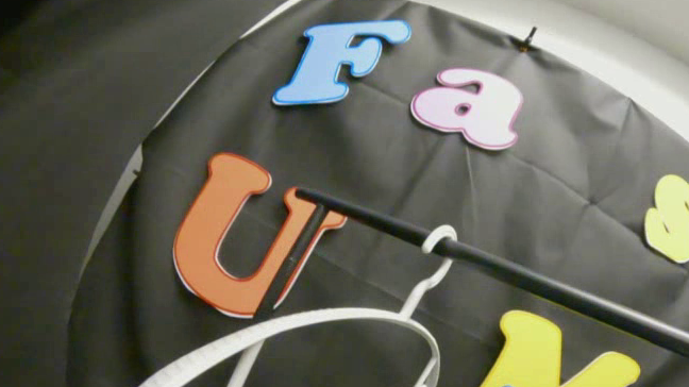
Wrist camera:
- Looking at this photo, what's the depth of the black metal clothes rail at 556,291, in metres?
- ~0.179m
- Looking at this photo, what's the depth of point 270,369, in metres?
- ~0.516m
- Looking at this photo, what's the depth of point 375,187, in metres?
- ~0.614m
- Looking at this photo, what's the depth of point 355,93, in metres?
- ~0.694m
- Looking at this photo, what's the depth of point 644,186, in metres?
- ~0.549m
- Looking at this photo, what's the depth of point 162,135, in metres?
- ~0.668m
